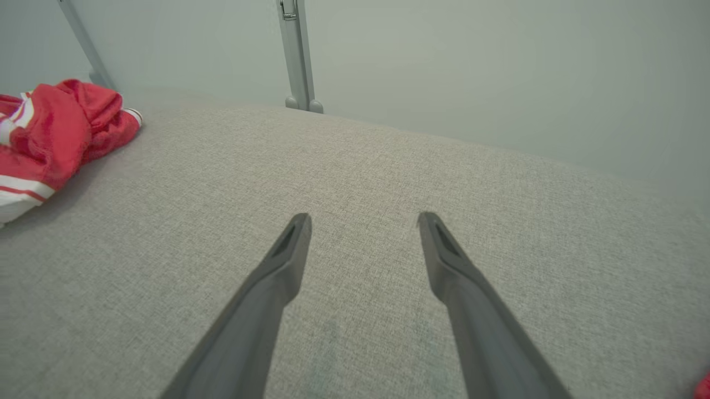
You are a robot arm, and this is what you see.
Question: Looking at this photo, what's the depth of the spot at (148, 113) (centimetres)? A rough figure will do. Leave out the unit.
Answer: 36

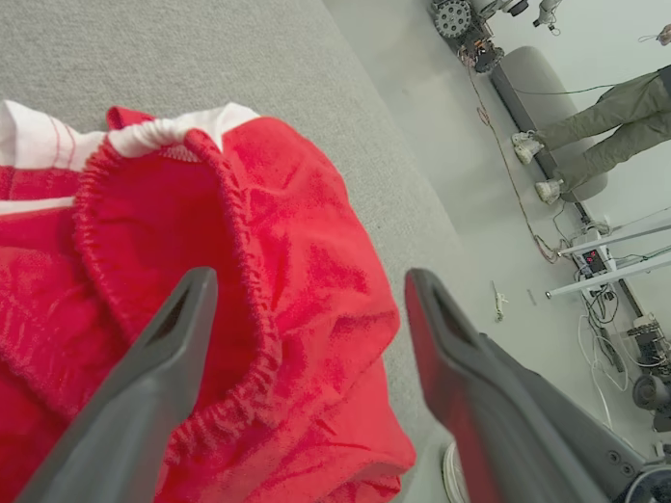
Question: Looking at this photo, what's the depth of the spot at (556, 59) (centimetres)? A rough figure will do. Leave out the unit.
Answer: 340

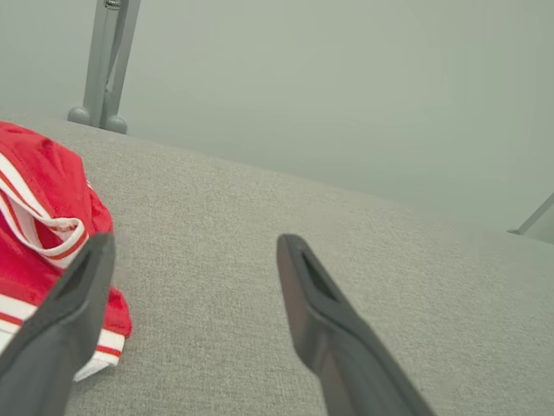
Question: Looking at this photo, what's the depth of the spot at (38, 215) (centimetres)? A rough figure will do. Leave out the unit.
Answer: 19

